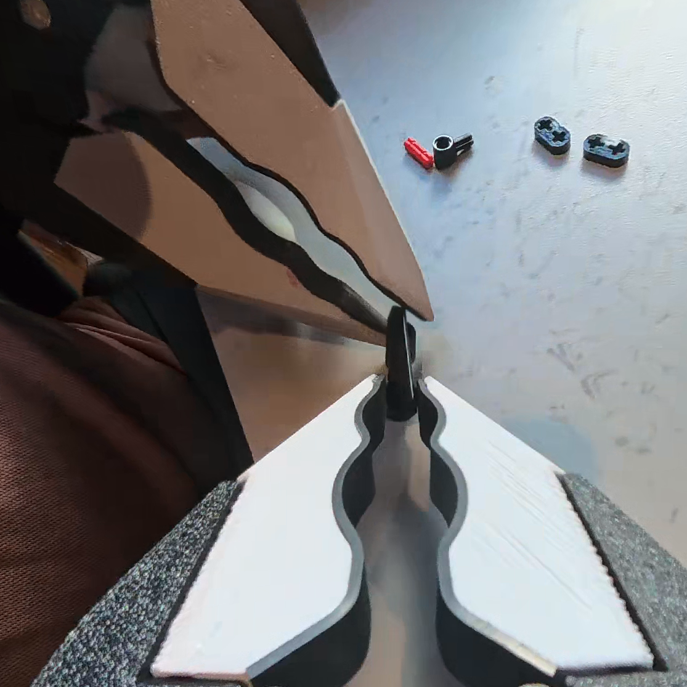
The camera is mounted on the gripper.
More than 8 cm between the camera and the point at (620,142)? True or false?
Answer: true
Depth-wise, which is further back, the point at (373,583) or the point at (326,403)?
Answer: the point at (326,403)
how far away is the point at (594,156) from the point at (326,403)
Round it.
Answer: about 12 cm
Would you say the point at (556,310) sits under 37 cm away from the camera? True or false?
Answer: true
